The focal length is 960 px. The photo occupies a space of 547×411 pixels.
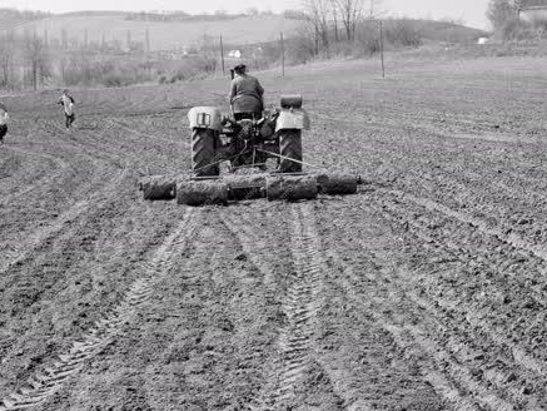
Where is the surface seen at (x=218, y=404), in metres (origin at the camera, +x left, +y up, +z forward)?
(0.29, -1.06, 5.11)

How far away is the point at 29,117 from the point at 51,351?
31007 mm

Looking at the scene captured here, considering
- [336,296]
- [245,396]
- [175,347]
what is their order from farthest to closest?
[336,296] > [175,347] > [245,396]

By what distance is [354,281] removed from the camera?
773 cm

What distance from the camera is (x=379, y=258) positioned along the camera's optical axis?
8578 mm

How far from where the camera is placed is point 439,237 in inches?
371

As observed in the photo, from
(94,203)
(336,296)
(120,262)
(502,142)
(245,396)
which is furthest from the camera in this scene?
(502,142)

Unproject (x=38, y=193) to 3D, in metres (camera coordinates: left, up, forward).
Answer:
(3.45, 0.17, 14.20)

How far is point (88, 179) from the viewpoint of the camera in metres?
15.9

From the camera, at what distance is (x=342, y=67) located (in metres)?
61.9

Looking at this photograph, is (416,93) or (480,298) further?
(416,93)

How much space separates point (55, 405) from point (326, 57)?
75.3m

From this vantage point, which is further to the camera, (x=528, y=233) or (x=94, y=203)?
(x=94, y=203)

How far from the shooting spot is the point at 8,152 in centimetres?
2171

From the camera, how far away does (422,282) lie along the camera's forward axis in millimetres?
7603

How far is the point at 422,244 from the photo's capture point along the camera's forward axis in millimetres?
9091

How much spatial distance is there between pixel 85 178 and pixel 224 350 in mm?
10452

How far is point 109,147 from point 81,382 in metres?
17.0

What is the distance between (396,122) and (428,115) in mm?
1590

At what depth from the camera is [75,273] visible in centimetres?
850

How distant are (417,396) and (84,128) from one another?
2495 cm

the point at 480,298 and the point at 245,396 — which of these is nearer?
the point at 245,396

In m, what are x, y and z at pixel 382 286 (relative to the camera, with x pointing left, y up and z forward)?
(-0.86, -0.64, 7.52)
